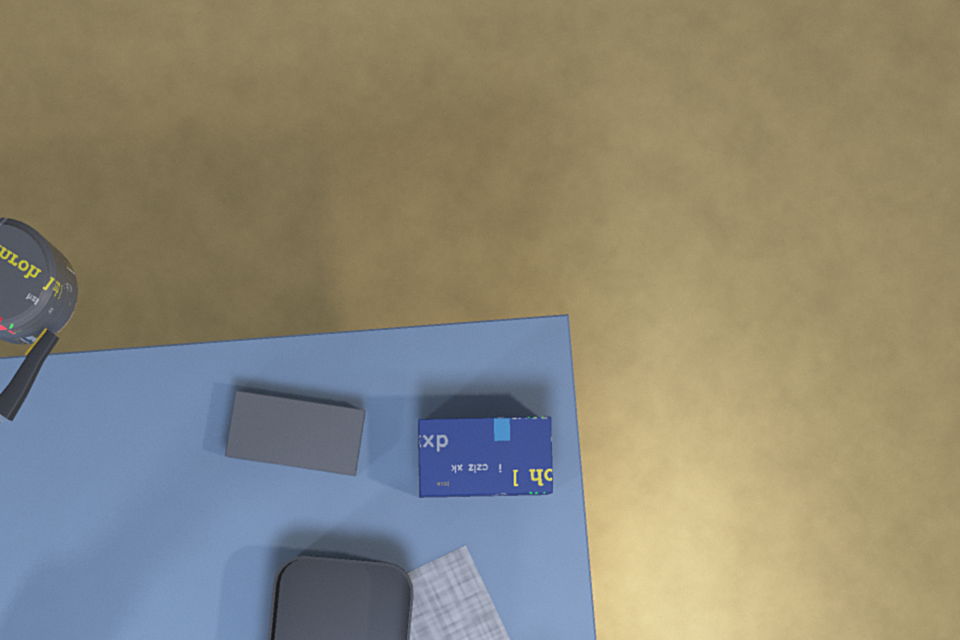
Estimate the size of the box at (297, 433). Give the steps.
Actual size: about 11.6 cm
Edges: (230, 423), (360, 443)
Apparent size = sqrt((360 - 230)^2 + (443 - 423)^2) = 132 px
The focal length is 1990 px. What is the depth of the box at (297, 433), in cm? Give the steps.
Distance from the camera = focal length * actual size / apparent size = 1990 * 11.6 / 132 = 174.9 cm
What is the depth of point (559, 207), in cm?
261.7
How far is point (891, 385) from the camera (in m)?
2.607
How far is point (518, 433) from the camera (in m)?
1.718
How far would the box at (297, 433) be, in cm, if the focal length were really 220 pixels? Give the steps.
Distance from the camera = focal length * actual size / apparent size = 220 * 11.6 / 132 = 19.3 cm
